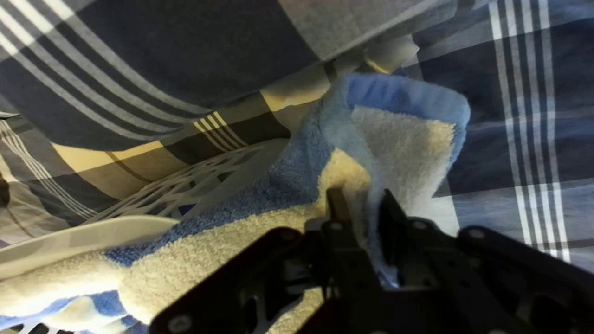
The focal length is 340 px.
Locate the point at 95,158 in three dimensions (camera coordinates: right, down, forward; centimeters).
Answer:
(-27.7, -1.4, 46.3)

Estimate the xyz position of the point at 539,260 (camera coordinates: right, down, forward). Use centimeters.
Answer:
(7.5, 2.9, 10.7)

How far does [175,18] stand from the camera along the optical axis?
0.119 m

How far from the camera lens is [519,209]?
364 mm

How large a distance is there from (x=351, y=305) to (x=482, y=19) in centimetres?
28.8

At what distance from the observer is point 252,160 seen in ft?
1.077

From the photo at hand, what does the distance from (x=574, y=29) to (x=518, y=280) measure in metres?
0.259

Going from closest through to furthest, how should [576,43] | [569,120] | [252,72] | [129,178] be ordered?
[252,72] → [576,43] → [569,120] → [129,178]

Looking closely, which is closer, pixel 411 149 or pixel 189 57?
pixel 189 57

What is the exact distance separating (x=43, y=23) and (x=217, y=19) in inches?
2.27

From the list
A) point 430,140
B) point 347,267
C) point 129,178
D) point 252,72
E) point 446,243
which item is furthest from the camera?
point 129,178

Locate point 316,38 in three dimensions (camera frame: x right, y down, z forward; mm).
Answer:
(7, -55, 142)

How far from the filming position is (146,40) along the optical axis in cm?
12.2

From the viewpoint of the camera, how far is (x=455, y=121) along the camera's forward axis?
0.174m

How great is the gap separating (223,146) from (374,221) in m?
0.296

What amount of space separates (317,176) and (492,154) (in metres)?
0.253

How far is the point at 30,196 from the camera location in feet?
1.873

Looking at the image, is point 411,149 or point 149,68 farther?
point 411,149

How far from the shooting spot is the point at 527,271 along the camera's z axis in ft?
0.337

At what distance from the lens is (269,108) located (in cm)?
36.9

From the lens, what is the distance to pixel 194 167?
1.384ft

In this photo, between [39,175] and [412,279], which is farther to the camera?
[39,175]

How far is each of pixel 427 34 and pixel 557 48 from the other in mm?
101
